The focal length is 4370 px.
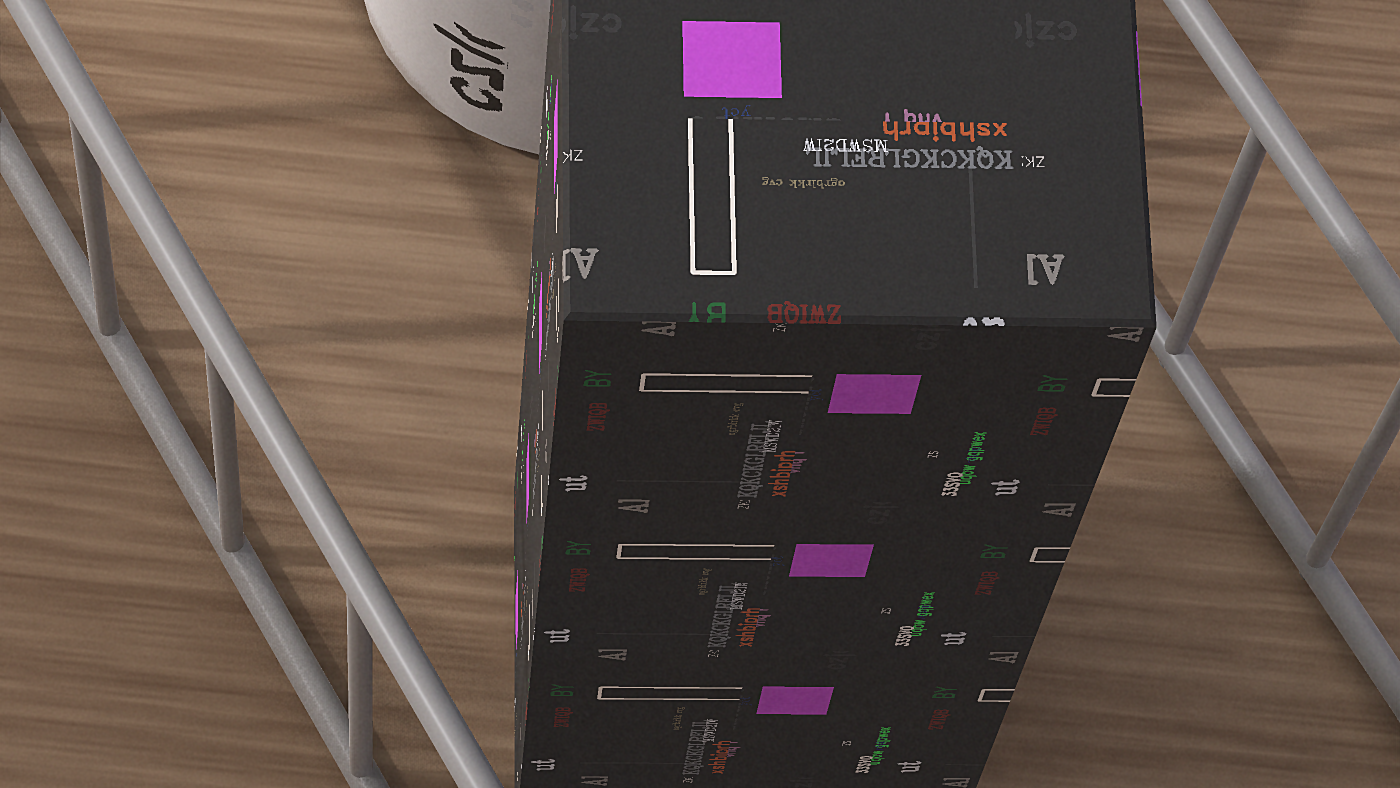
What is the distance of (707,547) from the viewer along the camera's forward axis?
60.9 cm

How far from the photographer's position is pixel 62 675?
0.739m

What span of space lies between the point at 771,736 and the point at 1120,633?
96 millimetres

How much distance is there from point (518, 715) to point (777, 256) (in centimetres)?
19.0

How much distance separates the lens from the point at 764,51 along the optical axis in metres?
0.555

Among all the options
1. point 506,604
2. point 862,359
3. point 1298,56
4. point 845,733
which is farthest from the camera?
point 1298,56

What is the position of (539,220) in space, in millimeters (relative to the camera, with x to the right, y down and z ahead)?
(-23, -25, 636)

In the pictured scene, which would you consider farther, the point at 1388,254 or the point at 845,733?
the point at 1388,254

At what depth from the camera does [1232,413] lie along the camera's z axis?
767 mm

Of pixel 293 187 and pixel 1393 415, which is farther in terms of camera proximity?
pixel 293 187

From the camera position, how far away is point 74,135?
2.259 feet

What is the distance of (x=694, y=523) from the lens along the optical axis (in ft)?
1.970

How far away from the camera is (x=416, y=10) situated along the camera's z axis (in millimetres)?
754

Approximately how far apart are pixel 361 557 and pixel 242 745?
3.86 inches

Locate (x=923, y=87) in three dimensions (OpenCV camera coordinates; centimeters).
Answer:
(2.8, -3.9, 55.4)

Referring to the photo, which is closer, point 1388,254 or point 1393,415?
point 1393,415

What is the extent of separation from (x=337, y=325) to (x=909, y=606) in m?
0.172

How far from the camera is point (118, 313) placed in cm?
75.3

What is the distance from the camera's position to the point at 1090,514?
0.763 metres

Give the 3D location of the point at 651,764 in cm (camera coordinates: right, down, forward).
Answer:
(-0.8, 5.9, 69.4)

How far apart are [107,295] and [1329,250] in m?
0.219

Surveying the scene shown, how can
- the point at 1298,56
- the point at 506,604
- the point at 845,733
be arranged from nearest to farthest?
the point at 845,733, the point at 506,604, the point at 1298,56

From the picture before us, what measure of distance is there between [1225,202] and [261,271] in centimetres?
17.3
